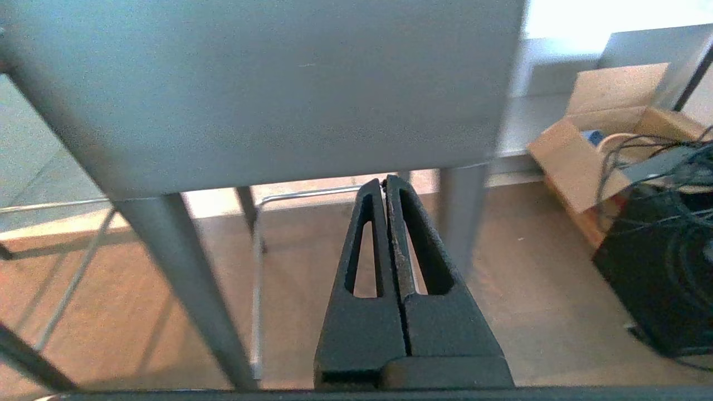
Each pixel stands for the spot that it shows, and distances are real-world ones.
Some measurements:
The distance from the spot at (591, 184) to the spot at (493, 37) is six hundred eighty-three millimetres.
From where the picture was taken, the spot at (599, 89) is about eight hundred ninety-six millimetres away.
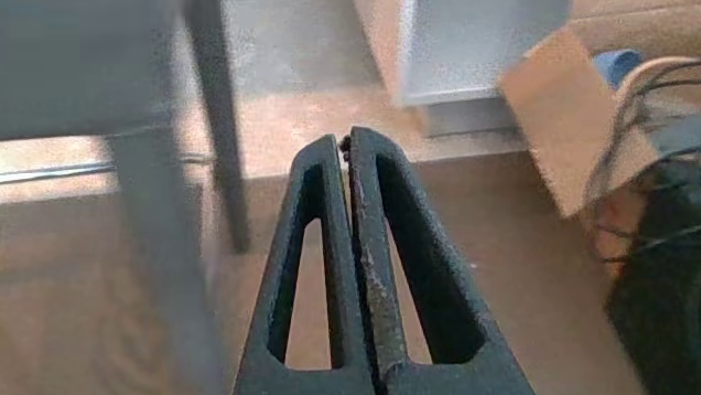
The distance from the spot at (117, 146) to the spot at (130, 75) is forty-five millimetres.
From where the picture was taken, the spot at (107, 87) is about three hundred twenty-nine millimetres away.
